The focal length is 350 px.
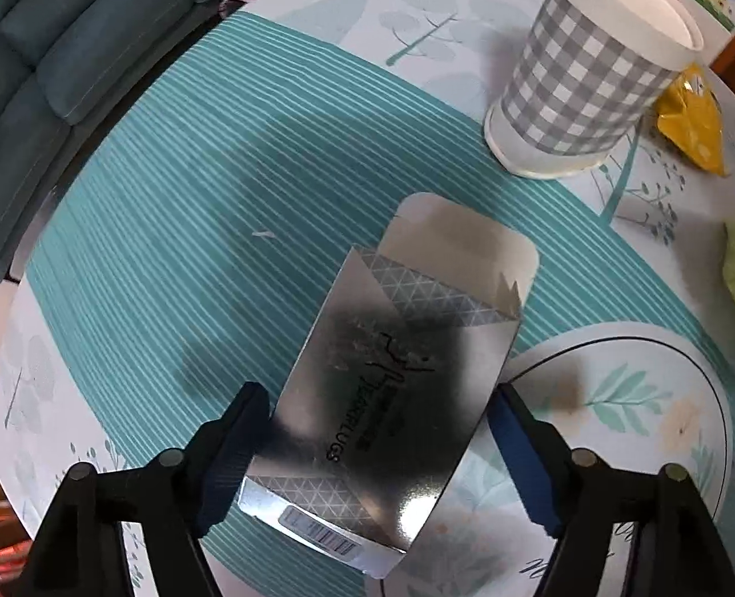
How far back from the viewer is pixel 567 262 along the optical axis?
0.410 ft

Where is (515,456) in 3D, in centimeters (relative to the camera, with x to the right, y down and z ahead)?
(4.2, 4.6, 8.7)

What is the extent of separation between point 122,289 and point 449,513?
17.6 cm

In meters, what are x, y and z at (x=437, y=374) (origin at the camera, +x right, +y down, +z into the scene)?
(0.020, 0.022, 0.099)

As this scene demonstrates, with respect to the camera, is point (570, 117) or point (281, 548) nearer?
point (570, 117)

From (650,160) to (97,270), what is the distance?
295 mm

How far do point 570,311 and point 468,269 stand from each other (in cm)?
4.5

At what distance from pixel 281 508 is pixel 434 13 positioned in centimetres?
24.6

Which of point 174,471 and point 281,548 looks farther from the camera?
point 281,548

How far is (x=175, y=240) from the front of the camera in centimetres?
14.2

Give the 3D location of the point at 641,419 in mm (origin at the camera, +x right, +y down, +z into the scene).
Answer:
(117, 54, 111)

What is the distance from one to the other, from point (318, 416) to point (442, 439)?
0.037 m

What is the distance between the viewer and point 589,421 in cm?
11.4

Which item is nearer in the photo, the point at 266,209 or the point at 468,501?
the point at 468,501

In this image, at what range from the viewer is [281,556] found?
0.117 m

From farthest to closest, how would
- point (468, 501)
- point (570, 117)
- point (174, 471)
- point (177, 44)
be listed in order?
point (177, 44), point (468, 501), point (570, 117), point (174, 471)

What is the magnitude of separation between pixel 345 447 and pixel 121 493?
0.211 ft

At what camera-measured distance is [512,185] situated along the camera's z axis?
132 millimetres

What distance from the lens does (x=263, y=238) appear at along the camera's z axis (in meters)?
0.138

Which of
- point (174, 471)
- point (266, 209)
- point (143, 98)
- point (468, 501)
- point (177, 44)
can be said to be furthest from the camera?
point (177, 44)

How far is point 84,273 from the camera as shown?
146mm

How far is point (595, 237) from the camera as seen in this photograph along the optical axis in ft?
0.410

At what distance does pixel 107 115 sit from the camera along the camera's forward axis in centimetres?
82.0
